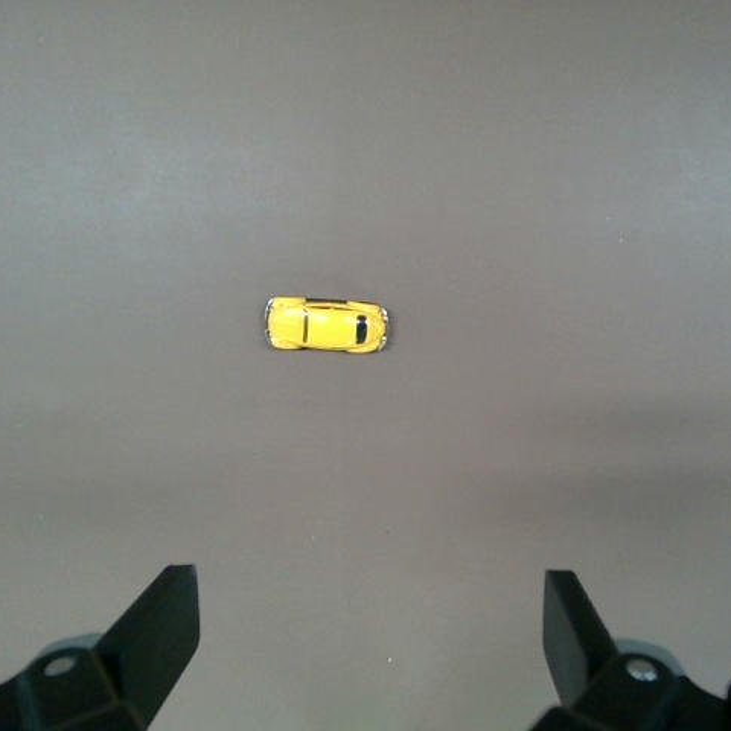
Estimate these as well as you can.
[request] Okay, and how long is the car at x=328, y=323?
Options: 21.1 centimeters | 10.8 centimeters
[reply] 10.8 centimeters
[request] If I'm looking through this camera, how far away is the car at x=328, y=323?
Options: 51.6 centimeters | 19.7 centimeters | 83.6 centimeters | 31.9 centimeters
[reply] 51.6 centimeters
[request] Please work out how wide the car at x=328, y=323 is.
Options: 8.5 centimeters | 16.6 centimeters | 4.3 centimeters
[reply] 4.3 centimeters
